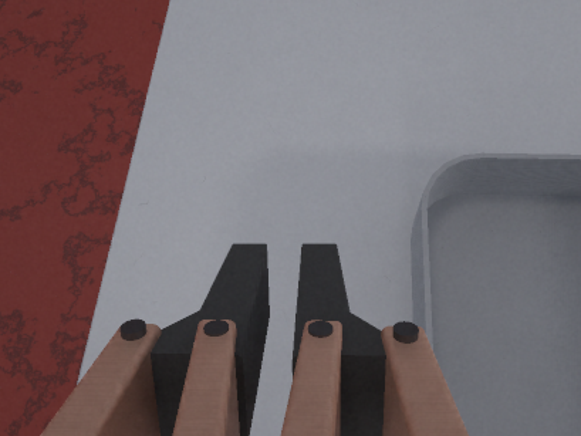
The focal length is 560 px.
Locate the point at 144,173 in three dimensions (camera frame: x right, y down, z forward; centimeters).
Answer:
(-11.8, -3.6, 45.1)

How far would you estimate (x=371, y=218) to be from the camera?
42.1 centimetres

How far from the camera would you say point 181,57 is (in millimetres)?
490

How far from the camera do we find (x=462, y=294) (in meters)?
0.39

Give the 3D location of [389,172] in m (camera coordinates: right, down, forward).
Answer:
(0.078, -0.036, 0.433)

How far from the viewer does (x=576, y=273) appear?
0.39 metres

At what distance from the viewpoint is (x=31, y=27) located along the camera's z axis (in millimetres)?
1665

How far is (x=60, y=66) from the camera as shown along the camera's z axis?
63.10 inches

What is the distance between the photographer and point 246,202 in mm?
434

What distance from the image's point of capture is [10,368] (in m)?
1.30

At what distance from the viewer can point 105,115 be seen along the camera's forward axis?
5.011 feet

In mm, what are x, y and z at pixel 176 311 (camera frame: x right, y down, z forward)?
(-81, 67, 408)
